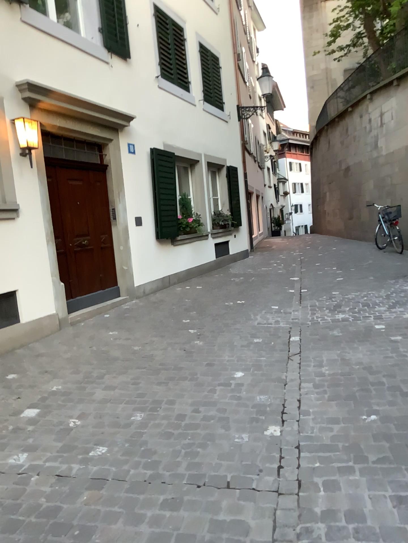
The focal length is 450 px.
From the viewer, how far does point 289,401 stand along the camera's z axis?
3.07m

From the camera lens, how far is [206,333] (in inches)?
190

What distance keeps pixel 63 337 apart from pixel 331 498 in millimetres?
3575

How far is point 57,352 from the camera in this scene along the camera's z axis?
4.39 m

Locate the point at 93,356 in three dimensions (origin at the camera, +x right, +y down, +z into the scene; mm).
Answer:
(-1022, 848, 4207)

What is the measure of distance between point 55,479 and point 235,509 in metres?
0.95

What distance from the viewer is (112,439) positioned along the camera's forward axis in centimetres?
269

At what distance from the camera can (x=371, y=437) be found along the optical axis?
2.48m

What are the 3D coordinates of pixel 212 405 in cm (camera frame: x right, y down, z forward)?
(6, 96, 308)

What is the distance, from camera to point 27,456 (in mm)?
2559

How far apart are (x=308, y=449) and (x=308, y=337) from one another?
2.05 metres

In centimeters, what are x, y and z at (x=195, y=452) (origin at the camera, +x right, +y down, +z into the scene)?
(-4, 103, 249)

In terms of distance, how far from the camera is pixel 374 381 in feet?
10.5

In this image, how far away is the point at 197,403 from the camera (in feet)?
10.3

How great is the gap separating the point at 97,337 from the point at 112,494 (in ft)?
9.10

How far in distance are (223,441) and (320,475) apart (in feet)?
1.99

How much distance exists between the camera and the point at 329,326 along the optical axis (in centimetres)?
466
